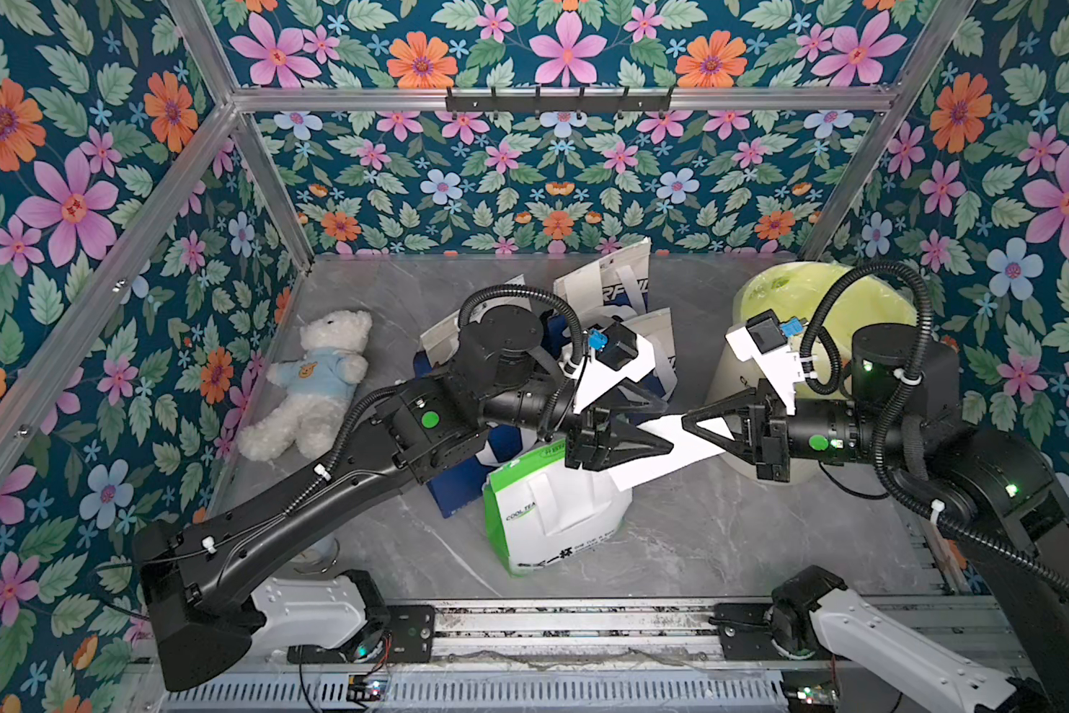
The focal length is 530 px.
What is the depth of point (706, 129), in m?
1.02
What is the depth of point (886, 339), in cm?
43.6
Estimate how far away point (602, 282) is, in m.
0.90
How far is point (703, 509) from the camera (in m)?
0.87
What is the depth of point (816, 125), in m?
1.01
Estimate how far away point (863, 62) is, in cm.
91.5
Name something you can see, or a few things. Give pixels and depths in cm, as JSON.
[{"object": "white teddy bear blue shirt", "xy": [317, 384], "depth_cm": 94.2}]
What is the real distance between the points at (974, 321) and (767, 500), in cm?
42.7
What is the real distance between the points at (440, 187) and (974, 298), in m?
0.96
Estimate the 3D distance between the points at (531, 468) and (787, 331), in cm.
34.8
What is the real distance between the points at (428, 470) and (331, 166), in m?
0.81
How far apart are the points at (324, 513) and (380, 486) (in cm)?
4.7
